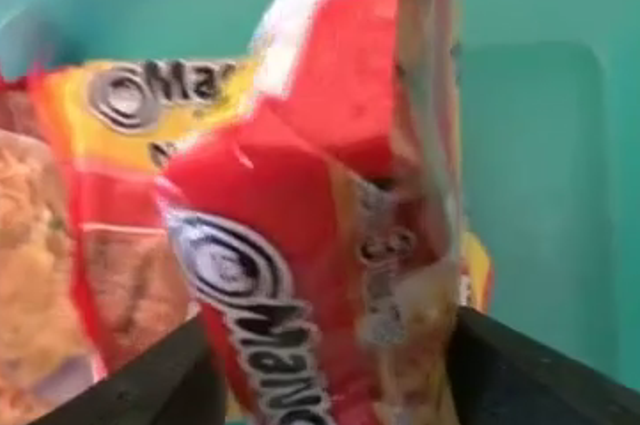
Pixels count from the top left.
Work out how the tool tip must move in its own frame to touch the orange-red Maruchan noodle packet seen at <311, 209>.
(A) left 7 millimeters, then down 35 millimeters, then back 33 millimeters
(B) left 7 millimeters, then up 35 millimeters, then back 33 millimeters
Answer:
(B) left 7 millimeters, then up 35 millimeters, then back 33 millimeters
